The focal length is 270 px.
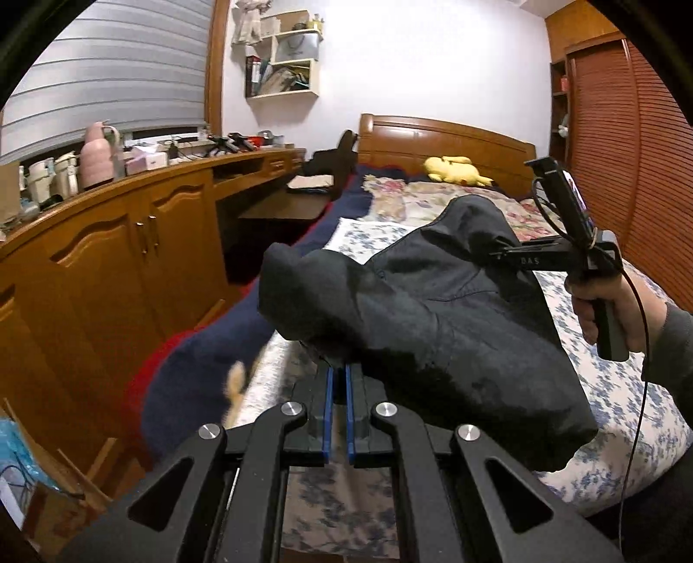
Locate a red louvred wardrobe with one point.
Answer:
(615, 143)

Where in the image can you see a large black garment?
(433,312)

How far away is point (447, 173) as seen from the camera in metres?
1.49

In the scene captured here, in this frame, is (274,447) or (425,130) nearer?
(274,447)

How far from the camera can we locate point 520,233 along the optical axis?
0.89 meters

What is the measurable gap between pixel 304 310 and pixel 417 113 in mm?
2012

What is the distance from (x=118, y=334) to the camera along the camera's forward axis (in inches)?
20.62

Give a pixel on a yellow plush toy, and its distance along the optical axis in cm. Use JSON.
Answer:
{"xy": [454, 169], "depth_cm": 147.7}

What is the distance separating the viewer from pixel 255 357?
0.27 meters

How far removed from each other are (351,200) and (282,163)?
694mm

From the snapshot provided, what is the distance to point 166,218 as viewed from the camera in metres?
0.66

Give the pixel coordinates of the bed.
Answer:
(615, 389)

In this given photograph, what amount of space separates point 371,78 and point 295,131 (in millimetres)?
709

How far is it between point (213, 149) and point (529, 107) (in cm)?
226.8

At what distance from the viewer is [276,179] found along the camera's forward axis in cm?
148.4

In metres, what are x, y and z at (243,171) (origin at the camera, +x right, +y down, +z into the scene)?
(-0.474, -0.593, 1.156)

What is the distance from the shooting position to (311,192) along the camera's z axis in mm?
1436

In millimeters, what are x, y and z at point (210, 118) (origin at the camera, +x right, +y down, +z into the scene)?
(-772, -1040, 1204)

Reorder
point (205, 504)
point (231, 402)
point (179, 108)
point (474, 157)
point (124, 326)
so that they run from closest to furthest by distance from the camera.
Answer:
point (205, 504)
point (231, 402)
point (124, 326)
point (179, 108)
point (474, 157)

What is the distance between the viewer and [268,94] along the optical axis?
1.44 m

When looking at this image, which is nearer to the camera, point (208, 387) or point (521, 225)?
point (208, 387)
